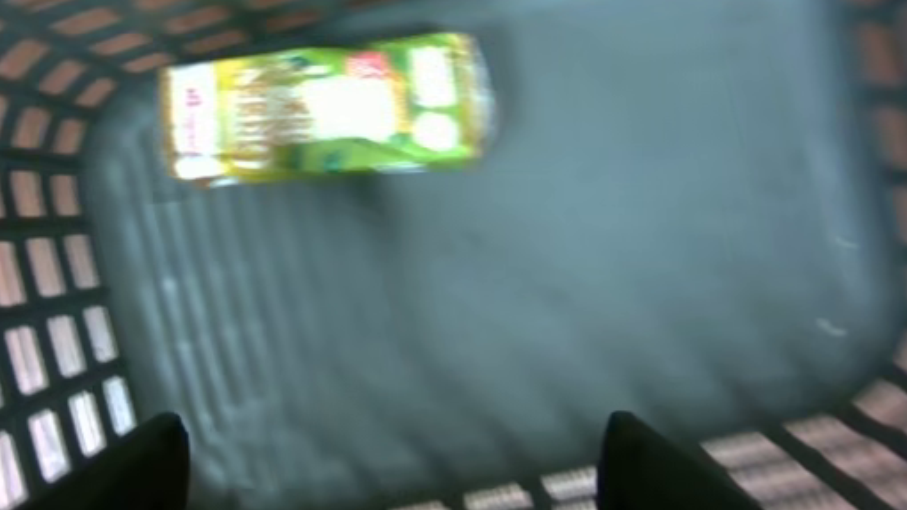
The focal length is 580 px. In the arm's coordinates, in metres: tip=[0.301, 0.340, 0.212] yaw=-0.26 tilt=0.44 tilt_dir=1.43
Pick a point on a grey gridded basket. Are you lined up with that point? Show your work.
Grey gridded basket: pixel (393, 331)
Where the gripper would land: (403, 303)
Error right in the picture ≈ -0.005 m
Error up in the picture ≈ -0.014 m
Picture right, in the arm's axes = (cos(yaw), sin(yaw)) = (cos(-0.26), sin(-0.26)) = (0.966, -0.257)
Picture up, in the arm's axes = (-sin(yaw), cos(yaw)) = (0.257, 0.966)
Move = error right × picture right + error up × picture up = -0.005 × (0.966, -0.257) + (-0.014) × (0.257, 0.966) = (-0.008, -0.012) m
Target = tip + move = (0.301, 0.340) + (-0.008, -0.012) = (0.293, 0.328) m
Length of the move = √((-0.008)² + (-0.012)²) = 0.014 m
Lined up (within 0.02 m)? 0.014 < 0.02, so yes
